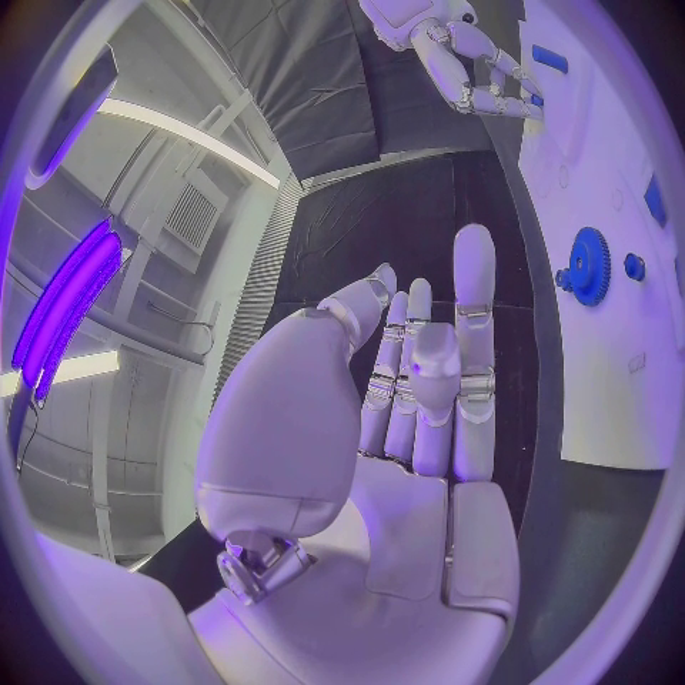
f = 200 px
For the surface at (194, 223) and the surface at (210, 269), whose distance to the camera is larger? the surface at (210, 269)
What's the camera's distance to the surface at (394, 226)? 2.9 feet
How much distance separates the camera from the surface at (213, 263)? 5.2 feet
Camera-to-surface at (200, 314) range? 4.9 feet
